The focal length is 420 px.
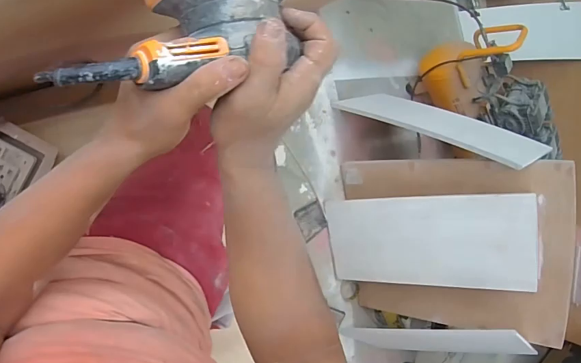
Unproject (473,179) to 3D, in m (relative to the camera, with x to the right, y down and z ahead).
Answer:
(0.575, -0.027, 1.230)

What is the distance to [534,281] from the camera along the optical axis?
112.6cm

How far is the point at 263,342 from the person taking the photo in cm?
35.9

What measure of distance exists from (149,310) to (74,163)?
0.572 feet

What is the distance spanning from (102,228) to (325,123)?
114.1cm

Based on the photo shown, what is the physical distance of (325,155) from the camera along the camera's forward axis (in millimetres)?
1532

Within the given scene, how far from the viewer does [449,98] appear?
64.64 inches

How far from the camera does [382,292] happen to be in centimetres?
159.5

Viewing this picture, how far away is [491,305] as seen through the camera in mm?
1288

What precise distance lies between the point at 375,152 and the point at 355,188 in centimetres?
22.3

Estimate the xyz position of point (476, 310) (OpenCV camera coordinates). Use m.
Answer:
(0.678, 0.412, 1.341)

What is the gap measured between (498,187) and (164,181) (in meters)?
1.073

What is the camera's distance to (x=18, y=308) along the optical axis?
269 mm

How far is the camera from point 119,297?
1.196 feet

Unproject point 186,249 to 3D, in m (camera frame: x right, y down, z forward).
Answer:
(-0.128, 0.084, 0.505)

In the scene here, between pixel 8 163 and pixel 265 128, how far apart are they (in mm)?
460

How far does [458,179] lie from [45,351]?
124.7 centimetres

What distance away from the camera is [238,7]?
25.6 centimetres
